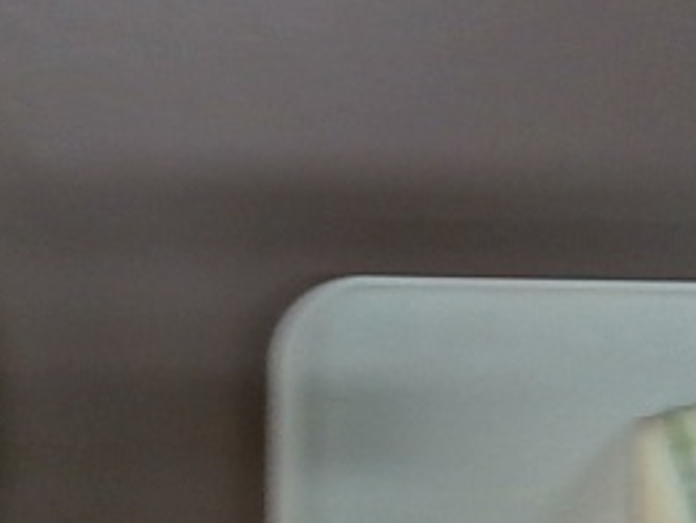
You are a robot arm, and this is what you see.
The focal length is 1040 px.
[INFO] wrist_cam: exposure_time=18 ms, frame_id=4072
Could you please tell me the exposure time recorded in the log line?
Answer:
18 ms
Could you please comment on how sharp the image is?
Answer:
Blurry and soft
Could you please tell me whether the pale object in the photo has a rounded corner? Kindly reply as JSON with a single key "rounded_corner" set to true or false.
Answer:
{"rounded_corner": true}
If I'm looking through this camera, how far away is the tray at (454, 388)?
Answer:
It's about 40.7 centimetres away.
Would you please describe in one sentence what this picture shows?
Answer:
A blurry close-up shows the rounded corner of a pale, tray-like object against a dark brownish-grey surface, with part of a cream and green item at the right edge.
